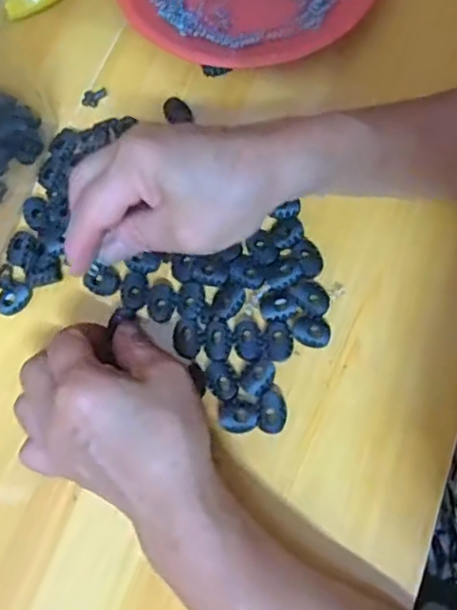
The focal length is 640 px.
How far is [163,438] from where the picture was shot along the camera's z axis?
0.325m

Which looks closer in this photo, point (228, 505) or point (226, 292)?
point (228, 505)

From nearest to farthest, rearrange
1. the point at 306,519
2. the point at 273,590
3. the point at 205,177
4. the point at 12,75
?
the point at 205,177, the point at 273,590, the point at 306,519, the point at 12,75

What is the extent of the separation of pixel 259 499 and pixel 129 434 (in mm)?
85

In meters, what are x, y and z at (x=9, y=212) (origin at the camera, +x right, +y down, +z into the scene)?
(-0.146, -0.062, 0.424)

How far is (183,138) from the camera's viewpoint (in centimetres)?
29.0

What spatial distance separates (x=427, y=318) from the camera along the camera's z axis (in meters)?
0.394

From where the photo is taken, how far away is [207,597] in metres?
0.323

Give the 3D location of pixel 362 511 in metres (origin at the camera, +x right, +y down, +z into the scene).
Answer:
(0.072, 0.106, 0.374)

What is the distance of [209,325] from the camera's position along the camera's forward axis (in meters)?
0.392

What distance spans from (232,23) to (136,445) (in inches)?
11.27

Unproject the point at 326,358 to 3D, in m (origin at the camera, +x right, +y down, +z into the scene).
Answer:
(0.057, 0.028, 0.386)

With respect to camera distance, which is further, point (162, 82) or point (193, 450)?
point (162, 82)

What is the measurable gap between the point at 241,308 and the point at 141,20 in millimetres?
209

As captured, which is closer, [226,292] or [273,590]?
[273,590]

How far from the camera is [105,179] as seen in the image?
0.297m

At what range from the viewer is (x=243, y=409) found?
1.246ft

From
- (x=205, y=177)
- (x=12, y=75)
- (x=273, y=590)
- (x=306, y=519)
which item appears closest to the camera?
(x=205, y=177)

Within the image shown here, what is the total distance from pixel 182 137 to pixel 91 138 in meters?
0.158

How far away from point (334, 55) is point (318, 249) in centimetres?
13.7

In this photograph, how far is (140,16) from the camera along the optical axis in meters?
0.414

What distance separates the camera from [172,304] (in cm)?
39.8

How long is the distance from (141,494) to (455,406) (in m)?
0.186
